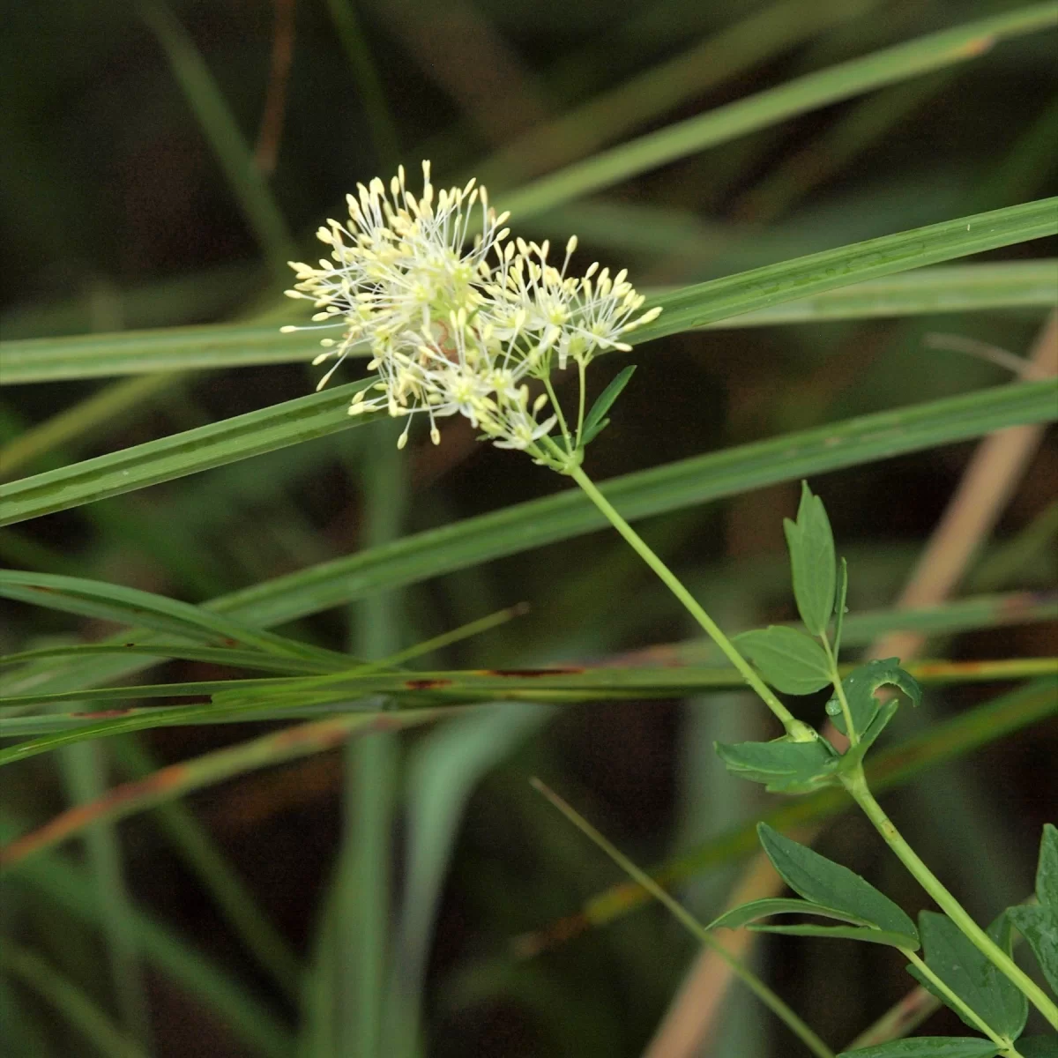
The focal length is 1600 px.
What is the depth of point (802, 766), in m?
0.168
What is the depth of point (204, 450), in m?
0.198
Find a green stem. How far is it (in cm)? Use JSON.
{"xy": [693, 607], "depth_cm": 17.2}
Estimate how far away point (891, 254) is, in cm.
19.8
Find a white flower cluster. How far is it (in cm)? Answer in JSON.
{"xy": [460, 311], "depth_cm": 17.5}
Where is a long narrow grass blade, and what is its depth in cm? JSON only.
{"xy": [407, 694], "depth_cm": 20.5}
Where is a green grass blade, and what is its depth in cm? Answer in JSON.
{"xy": [620, 493], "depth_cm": 23.3}
